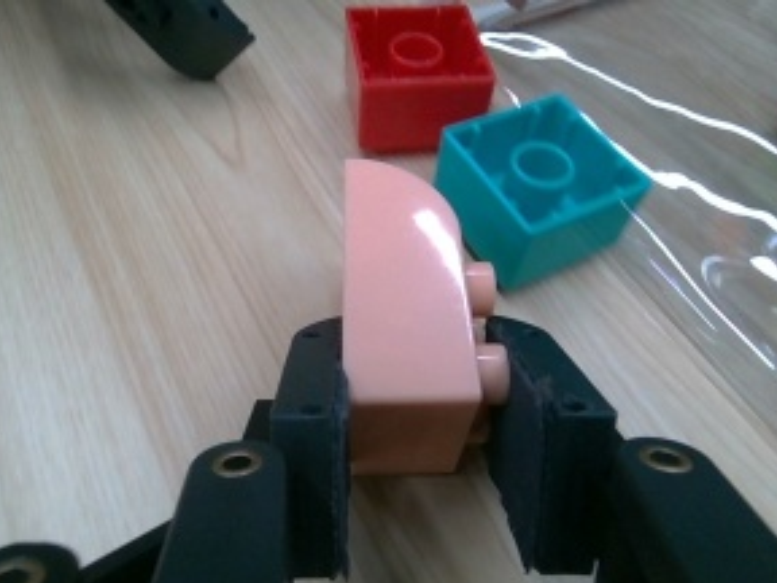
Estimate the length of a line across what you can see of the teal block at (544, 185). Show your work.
Physical size: about 3.6 cm
Opposite edges: (504, 111), (584, 258)
Apparent size = sqrt((584 - 504)^2 + (258 - 111)^2) = 167 px
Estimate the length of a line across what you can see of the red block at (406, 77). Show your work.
Physical size: about 3.2 cm
Opposite edges: (357, 82), (491, 71)
Apparent size = sqrt((491 - 357)^2 + (82 - 71)^2) = 134 px
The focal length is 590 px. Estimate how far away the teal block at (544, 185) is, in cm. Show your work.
Depth = focal length * physical size / apparent size = 590 * 3.6 / 167 = 12.7 cm
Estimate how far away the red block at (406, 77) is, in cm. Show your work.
Depth = focal length * physical size / apparent size = 590 * 3.2 / 134 = 14.1 cm
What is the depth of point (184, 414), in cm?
11.2
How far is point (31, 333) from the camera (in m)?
0.119
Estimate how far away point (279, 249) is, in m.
0.133
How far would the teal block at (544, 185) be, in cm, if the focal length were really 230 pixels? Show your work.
Depth = focal length * physical size / apparent size = 230 * 3.6 / 167 = 5.0 cm
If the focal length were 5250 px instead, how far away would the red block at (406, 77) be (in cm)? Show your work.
Depth = focal length * physical size / apparent size = 5250 * 3.2 / 134 = 125.4 cm
